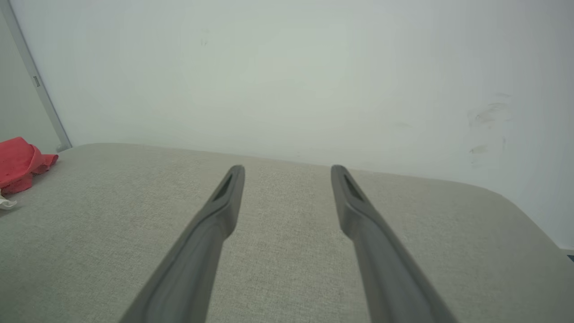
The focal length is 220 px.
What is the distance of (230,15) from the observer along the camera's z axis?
21.30 inches

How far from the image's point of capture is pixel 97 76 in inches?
27.78

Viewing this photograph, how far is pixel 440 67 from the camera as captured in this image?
0.49m

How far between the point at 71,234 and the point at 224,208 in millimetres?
368

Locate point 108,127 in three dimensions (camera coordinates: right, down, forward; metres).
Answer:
(-0.661, -0.119, 0.798)

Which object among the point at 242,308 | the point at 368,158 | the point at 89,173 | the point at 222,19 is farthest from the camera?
the point at 368,158

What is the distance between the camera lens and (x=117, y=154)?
1.753 feet

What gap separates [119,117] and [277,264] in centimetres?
81.3

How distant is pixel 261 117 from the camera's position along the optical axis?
0.64m

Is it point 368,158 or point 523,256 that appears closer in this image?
point 523,256

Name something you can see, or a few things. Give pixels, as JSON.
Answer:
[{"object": "garment", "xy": [20, 162]}]

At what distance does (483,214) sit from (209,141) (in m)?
0.71

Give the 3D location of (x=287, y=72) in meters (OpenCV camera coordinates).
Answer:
(0.006, -0.229, 0.571)

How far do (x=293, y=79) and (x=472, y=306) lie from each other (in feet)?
1.79

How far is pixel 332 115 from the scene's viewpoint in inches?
23.51

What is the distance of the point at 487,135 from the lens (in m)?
0.53

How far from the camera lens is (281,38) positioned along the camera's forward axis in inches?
21.25

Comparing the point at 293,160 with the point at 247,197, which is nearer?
the point at 247,197
